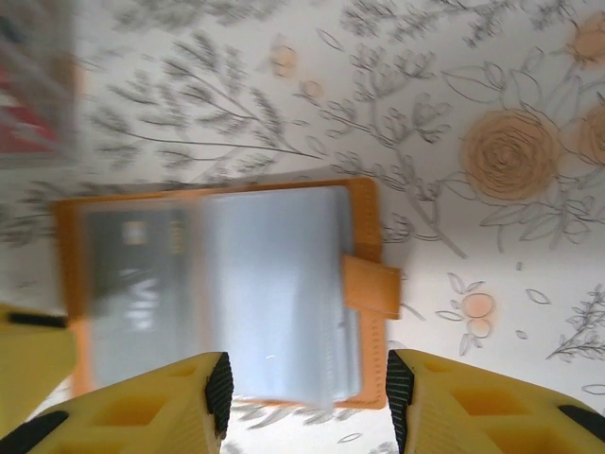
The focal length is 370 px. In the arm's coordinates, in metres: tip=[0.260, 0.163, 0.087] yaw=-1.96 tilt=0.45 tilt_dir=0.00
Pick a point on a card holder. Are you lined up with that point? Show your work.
Card holder: at (372, 302)
Where the gripper would land: (335, 305)
Offset right in the image: about 0.016 m
Offset up in the image: about 0.002 m
Image right, in the arm's axes = (cos(yaw), sin(yaw)) = (cos(-1.96), sin(-1.96)) = (-0.379, -0.925)
Image up, in the arm's axes = (-sin(yaw), cos(yaw)) = (0.925, -0.379)
Move = offset right * image right + offset up * image up = 0.016 * (-0.379, -0.925) + 0.002 * (0.925, -0.379) = (-0.004, -0.016) m
Target = tip + move = (0.260, 0.163) + (-0.004, -0.016) = (0.256, 0.147) m
Distance to move = sqrt((-0.004)^2 + (-0.016)^2) = 0.016 m
Lined up (within 0.02 m)? 0.016 < 0.02, so yes
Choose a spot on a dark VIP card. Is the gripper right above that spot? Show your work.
Dark VIP card: at (139, 309)
Where the gripper would land: (335, 305)
Offset right in the image: about -0.094 m
Offset up in the image: about -0.005 m
Image right, in the arm's axes = (cos(yaw), sin(yaw)) = (cos(-1.96), sin(-1.96)) = (-0.379, -0.925)
Image up, in the arm's axes = (-sin(yaw), cos(yaw)) = (0.925, -0.379)
Move = offset right * image right + offset up * image up = -0.094 * (-0.379, -0.925) + (-0.005) * (0.925, -0.379) = (0.031, 0.089) m
Target = tip + move = (0.260, 0.163) + (0.031, 0.089) = (0.291, 0.252) m
Distance to move = sqrt(0.031^2 + 0.089^2) = 0.094 m
Lined up (within 0.02 m)? 0.094 >= 0.02, so no
